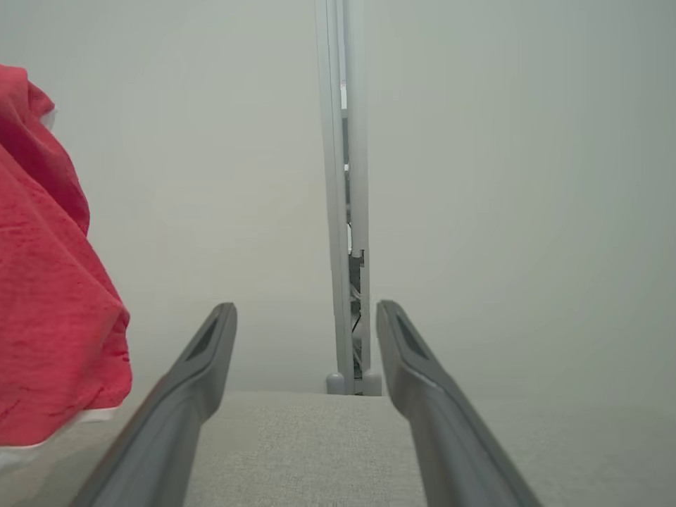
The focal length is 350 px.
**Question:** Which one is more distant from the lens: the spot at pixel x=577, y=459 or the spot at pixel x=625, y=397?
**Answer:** spot at pixel x=625, y=397

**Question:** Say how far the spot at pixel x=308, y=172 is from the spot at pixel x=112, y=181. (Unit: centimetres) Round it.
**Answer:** 38

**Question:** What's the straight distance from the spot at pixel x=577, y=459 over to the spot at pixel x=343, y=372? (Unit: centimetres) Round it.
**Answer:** 45

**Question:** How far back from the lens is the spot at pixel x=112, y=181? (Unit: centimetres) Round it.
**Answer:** 63

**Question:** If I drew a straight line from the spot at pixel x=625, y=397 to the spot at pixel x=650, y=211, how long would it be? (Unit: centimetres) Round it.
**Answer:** 35

